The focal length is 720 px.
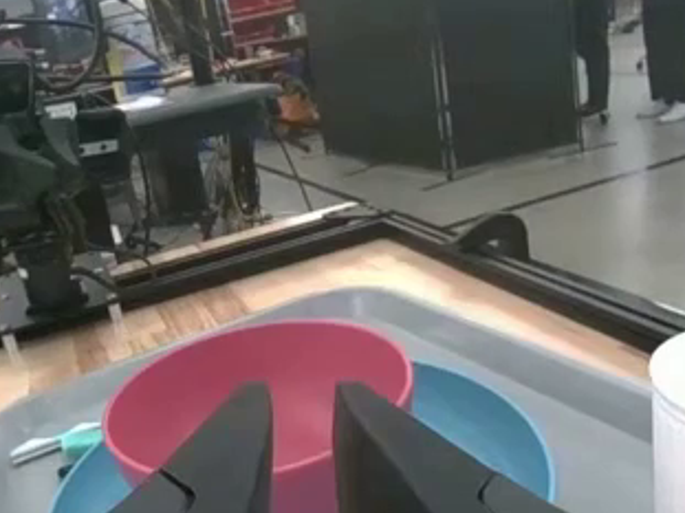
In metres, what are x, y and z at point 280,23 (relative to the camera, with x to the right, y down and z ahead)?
(-0.422, -1.530, 4.750)

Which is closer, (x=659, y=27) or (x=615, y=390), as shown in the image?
(x=615, y=390)

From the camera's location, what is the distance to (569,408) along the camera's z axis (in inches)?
17.16

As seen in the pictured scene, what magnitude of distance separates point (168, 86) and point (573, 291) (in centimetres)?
120.6

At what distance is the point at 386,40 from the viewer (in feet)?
13.671

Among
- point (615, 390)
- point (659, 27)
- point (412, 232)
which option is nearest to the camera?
point (615, 390)

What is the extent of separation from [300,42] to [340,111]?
564 millimetres

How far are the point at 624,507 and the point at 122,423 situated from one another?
0.794 ft

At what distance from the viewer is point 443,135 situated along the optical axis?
4.047m

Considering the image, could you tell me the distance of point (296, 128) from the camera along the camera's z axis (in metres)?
5.087

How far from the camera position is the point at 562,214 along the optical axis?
343.1 centimetres

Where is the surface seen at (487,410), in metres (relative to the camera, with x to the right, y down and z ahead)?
(0.076, 0.083, 0.398)

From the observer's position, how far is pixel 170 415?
0.356 metres

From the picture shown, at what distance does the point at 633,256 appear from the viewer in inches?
113.02

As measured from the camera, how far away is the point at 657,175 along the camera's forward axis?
3763 mm

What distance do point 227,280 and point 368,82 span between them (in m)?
3.809

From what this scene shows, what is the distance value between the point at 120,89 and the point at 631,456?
1.376 m

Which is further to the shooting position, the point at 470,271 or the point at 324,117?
the point at 324,117

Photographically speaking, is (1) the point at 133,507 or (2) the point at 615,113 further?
(2) the point at 615,113

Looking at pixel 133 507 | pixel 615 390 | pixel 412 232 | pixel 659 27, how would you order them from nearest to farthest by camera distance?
pixel 133 507 < pixel 615 390 < pixel 412 232 < pixel 659 27

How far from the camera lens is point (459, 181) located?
161.70 inches

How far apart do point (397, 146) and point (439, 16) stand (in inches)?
31.21

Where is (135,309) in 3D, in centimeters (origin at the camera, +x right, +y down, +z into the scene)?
(-21.3, 5.4, 71.2)
